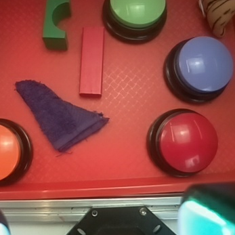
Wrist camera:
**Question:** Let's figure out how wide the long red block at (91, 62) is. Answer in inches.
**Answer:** 1.1 inches

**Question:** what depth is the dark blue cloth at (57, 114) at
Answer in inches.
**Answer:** 11.2 inches

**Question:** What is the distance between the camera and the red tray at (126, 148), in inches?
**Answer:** 11.5 inches

